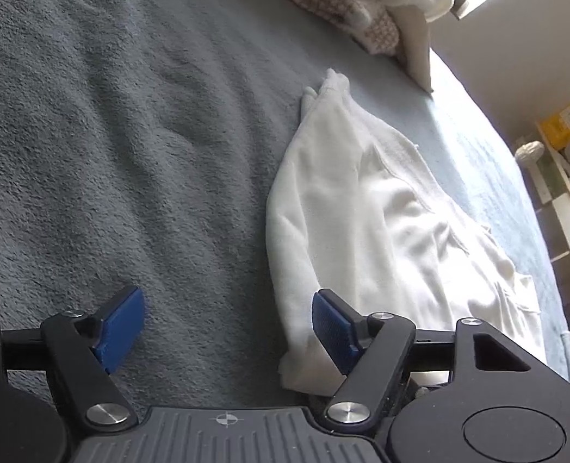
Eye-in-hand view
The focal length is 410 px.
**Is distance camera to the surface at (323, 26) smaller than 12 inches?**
No

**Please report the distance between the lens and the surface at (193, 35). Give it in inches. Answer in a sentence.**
The surface at (193, 35) has a depth from the camera of 9.8 inches.

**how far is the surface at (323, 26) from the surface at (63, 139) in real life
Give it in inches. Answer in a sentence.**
The real-world distance between the surface at (63, 139) and the surface at (323, 26) is approximately 14.9 inches.

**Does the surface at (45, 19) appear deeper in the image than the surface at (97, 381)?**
Yes

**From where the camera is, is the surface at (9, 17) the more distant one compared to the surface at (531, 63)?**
No

